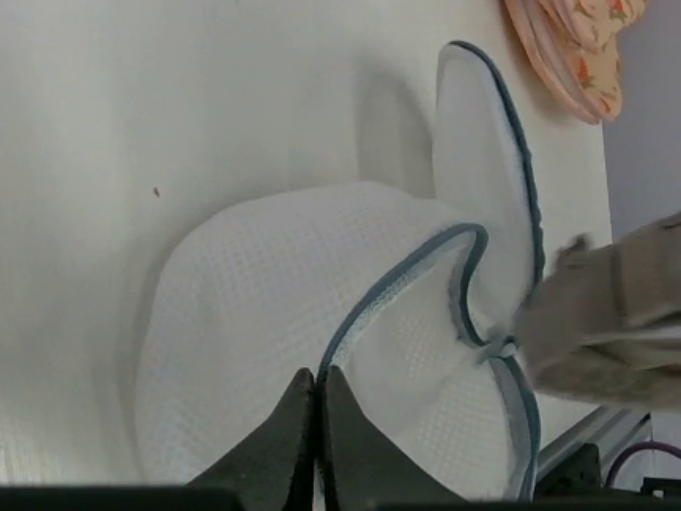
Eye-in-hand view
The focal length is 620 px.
Q: please estimate depth for pixel column 188, row 417
Answer in a sentence.
A: Looking through the camera, pixel column 188, row 417 is about 22.0 cm away.
Q: distance from camera to pixel column 21, row 33? Answer in a sentence.
A: The distance from the camera to pixel column 21, row 33 is 20.6 cm.
Q: Depth estimate for pixel column 104, row 374, please. Answer in a sentence.
A: From the viewpoint of this photo, pixel column 104, row 374 is 21.5 cm away.
Q: Pixel column 223, row 201 is how far from the camera? Answer in a sentence.
A: From where the picture was taken, pixel column 223, row 201 is about 26.5 cm away.
